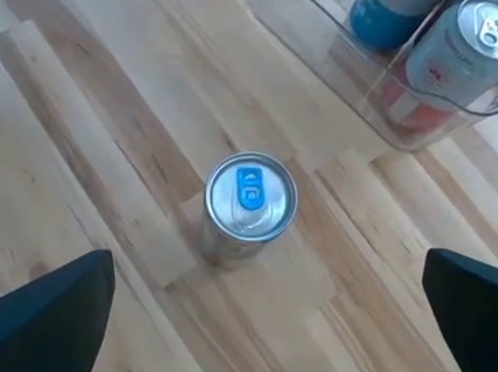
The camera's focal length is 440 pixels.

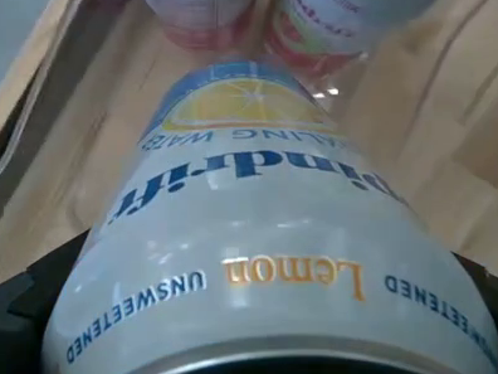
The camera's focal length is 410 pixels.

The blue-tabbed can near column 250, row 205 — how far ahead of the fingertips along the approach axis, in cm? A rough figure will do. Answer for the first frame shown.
13
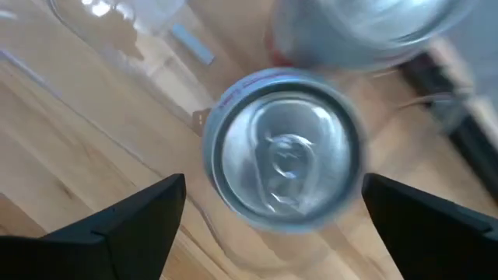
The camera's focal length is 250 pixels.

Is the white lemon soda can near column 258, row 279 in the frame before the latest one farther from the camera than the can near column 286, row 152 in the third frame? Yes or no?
No
